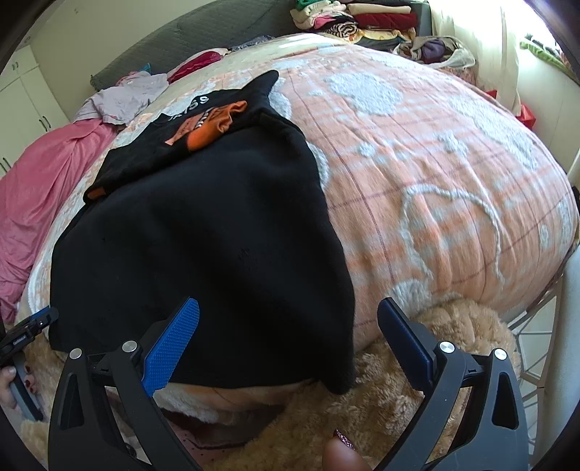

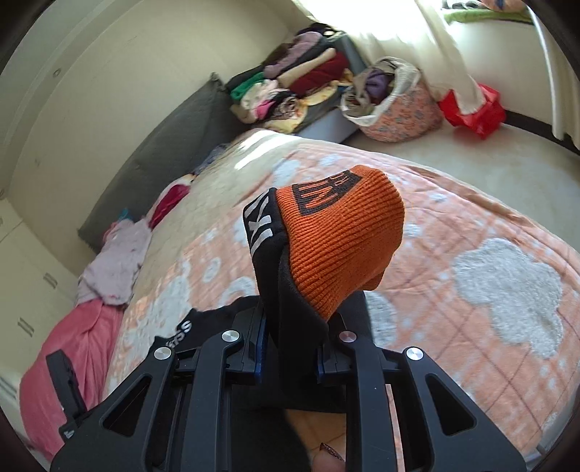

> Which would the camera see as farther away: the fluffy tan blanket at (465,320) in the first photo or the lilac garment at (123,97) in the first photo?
lilac garment
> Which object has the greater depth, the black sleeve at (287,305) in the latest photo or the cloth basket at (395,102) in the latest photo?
cloth basket
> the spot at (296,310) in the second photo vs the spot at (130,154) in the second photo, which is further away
spot at (130,154) in the second photo
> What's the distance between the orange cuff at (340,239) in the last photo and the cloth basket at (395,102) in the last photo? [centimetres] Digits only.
127.8
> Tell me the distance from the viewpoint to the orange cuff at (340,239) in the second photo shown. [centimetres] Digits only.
7.0
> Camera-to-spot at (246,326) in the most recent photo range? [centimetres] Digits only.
8.4
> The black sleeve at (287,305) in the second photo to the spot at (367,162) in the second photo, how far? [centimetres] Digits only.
39.5
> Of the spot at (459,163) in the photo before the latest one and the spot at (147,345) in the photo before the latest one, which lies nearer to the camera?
spot at (147,345) in the photo before the latest one
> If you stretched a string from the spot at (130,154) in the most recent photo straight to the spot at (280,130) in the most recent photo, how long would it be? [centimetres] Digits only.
159.0
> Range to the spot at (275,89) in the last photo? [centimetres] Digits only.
131.6
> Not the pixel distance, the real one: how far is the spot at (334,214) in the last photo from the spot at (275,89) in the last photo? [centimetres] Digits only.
161.9
